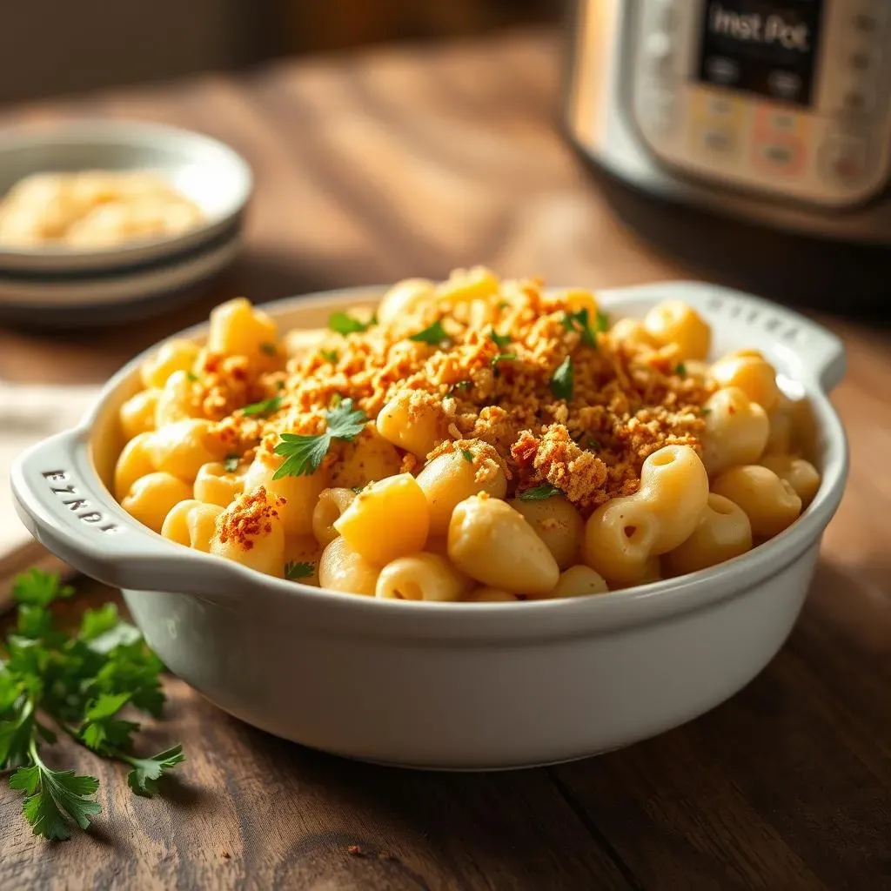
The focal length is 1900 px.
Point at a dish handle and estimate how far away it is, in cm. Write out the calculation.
Position in the image: (103, 525)
Edges: (12, 465), (219, 599)
Apparent size = sqrt((219 - 12)^2 + (599 - 465)^2) = 247 px
Physical size ≈ 5.8 cm
Depth = focal length * physical size / apparent size = 1900 * 5.8 / 247 = 44.6 cm
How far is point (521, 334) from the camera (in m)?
0.503
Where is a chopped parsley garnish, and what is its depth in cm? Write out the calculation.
Position in the image: (320, 443)
Edges: (272, 476), (361, 409)
Apparent size = sqrt((361 - 272)^2 + (476 - 409)^2) = 111 px
Physical size ≈ 2.8 cm
Depth = focal length * physical size / apparent size = 1900 * 2.8 / 111 = 47.9 cm
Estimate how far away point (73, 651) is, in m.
0.505
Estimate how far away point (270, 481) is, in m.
0.473
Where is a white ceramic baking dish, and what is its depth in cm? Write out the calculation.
Position in the image: (449, 644)
Edges: (37, 539), (811, 576)
Apparent size = sqrt((811 - 37)^2 + (576 - 539)^2) = 775 px
Physical size ≈ 18.0 cm
Depth = focal length * physical size / apparent size = 1900 * 18.0 / 775 = 44.1 cm
